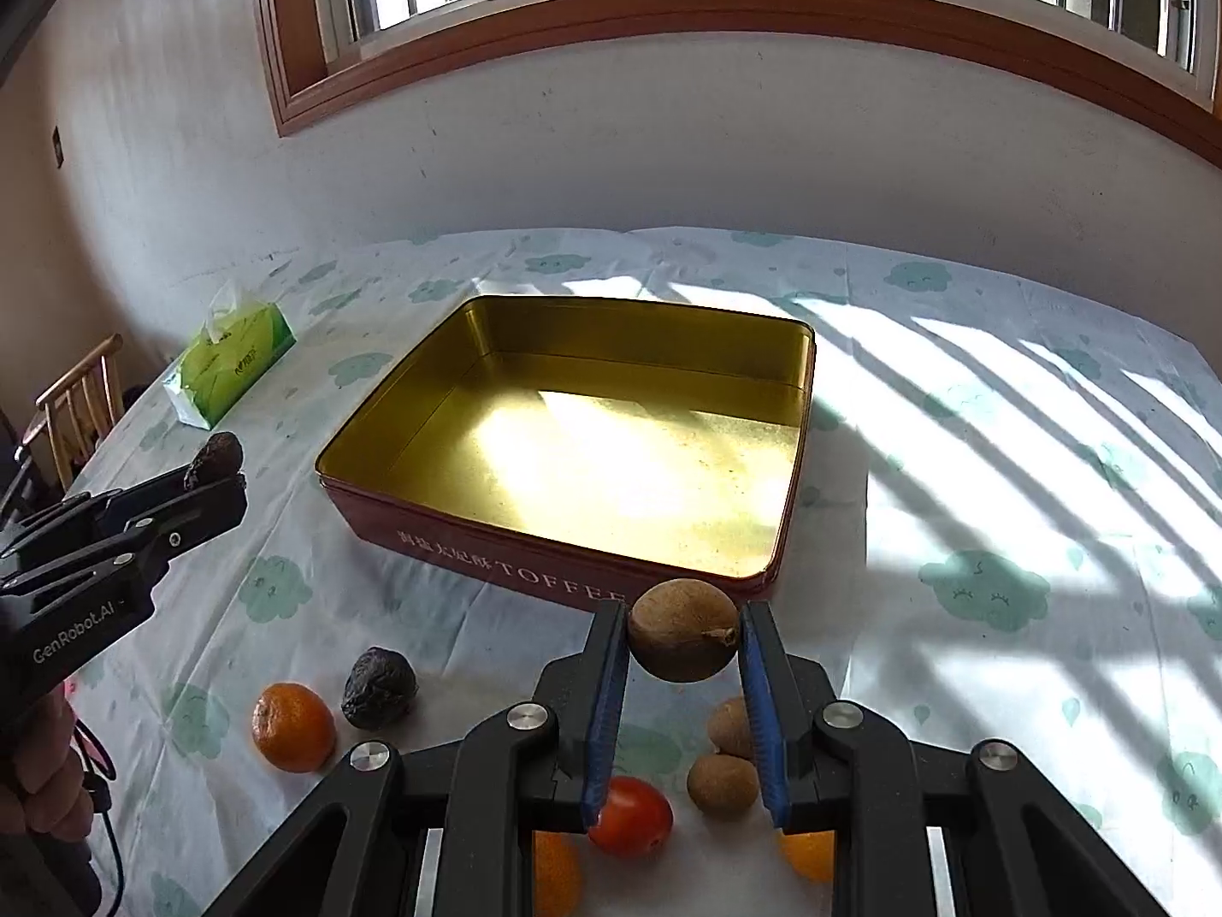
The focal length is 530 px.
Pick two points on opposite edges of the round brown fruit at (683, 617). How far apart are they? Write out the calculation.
Actual span ≈ 2.4 cm
Edges: (683, 578), (683, 683)
Apparent span = 683 - 578 = 105 px
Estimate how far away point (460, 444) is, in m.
0.303
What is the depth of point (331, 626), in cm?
22.0
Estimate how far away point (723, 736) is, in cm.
17.1
